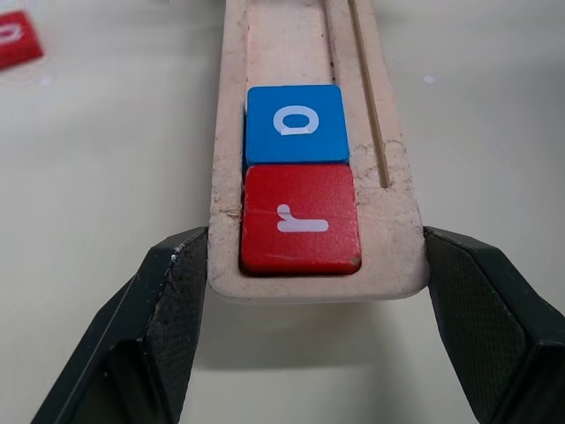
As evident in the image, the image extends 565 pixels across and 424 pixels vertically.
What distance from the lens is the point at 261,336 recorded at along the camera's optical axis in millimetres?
104

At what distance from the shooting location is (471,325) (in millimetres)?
73

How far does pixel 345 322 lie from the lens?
106mm

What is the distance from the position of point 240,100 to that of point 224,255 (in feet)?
0.186

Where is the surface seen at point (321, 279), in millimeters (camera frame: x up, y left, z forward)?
(-17, -10, 89)

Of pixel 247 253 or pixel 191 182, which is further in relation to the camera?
pixel 191 182

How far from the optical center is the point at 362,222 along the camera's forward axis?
0.096 metres

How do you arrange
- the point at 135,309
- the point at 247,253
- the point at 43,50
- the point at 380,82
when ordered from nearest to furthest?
the point at 135,309, the point at 247,253, the point at 380,82, the point at 43,50

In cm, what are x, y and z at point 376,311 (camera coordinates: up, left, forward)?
(-3.0, -2.9, 10.6)

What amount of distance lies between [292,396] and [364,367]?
22 mm

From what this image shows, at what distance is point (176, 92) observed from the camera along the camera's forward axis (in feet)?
0.490

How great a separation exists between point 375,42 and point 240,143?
0.224 ft

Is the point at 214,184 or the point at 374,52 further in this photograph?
the point at 374,52

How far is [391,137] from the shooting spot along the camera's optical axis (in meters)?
0.111

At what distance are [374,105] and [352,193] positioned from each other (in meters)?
0.040

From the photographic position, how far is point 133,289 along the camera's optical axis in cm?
6.7

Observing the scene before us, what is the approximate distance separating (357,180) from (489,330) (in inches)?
2.04

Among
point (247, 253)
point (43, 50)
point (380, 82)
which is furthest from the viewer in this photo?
point (43, 50)

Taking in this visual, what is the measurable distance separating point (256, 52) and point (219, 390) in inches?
4.60

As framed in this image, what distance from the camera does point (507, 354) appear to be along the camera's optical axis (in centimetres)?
6.3

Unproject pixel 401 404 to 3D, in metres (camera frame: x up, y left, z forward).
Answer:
(-0.053, -0.033, 0.096)

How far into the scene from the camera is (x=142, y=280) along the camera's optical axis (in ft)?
0.226
